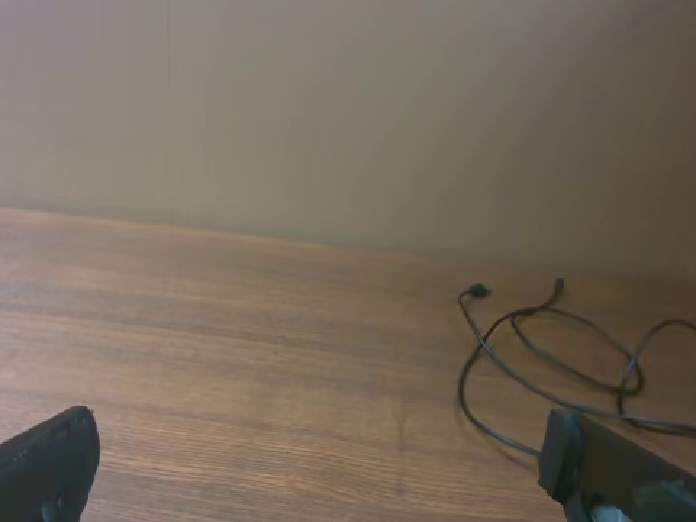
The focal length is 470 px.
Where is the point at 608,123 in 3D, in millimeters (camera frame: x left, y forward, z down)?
(-320, 589, -169)

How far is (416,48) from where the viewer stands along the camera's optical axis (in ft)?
1.814

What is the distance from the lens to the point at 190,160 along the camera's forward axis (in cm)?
61.2

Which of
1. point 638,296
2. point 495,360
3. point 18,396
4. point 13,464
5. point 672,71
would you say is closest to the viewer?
point 13,464

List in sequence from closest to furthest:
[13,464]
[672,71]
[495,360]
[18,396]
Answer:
1. [13,464]
2. [18,396]
3. [495,360]
4. [672,71]

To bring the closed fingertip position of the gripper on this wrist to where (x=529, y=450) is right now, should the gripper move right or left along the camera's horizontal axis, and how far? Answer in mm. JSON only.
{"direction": "right", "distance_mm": 138}

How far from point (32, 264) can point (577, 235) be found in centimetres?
68.0

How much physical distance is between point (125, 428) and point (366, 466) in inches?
6.65

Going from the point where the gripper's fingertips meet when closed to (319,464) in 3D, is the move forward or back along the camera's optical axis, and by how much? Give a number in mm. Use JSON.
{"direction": "forward", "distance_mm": 220}

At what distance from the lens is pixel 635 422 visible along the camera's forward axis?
0.396 meters

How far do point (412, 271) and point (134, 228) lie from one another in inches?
14.57

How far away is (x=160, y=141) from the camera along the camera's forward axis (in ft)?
1.974

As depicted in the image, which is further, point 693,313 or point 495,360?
point 693,313

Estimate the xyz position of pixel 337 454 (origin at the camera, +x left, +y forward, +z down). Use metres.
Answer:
(0.008, 0.326, 0.134)

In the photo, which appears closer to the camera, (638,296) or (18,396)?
(18,396)

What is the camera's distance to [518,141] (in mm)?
600

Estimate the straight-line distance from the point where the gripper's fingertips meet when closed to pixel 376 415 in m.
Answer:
0.284

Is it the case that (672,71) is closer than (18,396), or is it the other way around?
(18,396)

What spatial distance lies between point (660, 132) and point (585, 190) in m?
0.106

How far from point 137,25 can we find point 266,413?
47.7 cm

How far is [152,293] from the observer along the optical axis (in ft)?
1.572

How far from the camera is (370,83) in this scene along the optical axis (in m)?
0.570

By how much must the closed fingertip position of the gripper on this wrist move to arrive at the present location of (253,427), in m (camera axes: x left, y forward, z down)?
(0.064, 0.242, 0.086)

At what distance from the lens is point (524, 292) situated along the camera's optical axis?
0.586 meters

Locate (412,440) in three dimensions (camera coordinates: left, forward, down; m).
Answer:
(-0.047, 0.346, 0.131)

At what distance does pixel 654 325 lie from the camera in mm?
552

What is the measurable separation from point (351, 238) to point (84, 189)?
0.374 m
